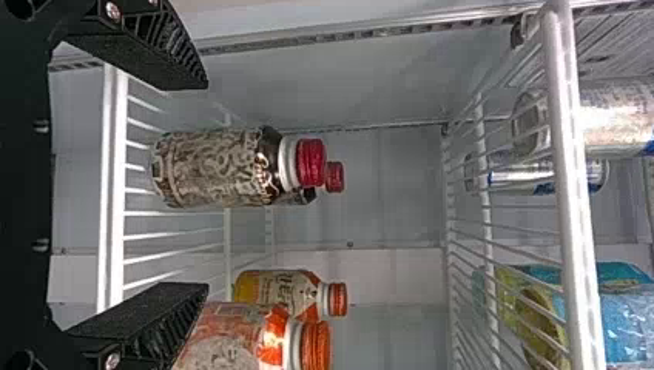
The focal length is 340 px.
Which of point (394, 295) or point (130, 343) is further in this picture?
point (394, 295)

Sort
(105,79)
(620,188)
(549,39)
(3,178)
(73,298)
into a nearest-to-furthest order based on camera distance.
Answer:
(3,178) → (549,39) → (105,79) → (620,188) → (73,298)

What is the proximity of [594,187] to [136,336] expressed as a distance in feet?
1.390

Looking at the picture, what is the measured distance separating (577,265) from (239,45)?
0.854 feet

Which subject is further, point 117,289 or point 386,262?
point 386,262

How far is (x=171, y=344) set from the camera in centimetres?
14.2

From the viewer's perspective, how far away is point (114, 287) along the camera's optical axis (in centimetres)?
20.0

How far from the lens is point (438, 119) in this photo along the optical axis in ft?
1.608

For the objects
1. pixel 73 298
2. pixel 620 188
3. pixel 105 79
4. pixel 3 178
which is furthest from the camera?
pixel 73 298

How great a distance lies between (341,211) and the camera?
1.789ft

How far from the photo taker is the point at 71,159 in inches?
24.67

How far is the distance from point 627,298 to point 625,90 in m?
0.137

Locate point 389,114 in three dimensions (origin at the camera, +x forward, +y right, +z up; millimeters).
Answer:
(460, 79, 94)

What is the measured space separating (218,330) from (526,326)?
8.73 inches

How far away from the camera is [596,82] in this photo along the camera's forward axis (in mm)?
220

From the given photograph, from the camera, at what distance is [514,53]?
0.800 feet

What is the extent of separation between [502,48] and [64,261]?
737 mm

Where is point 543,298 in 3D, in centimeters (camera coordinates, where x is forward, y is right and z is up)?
(23.0, 14.6, -8.0)

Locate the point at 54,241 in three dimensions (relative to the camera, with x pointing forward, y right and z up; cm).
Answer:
(63.5, -53.1, -11.1)

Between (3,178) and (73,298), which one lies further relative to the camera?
(73,298)

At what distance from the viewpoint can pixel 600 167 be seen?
343 millimetres

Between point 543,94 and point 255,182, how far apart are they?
20.0 cm

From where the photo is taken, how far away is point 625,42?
276mm
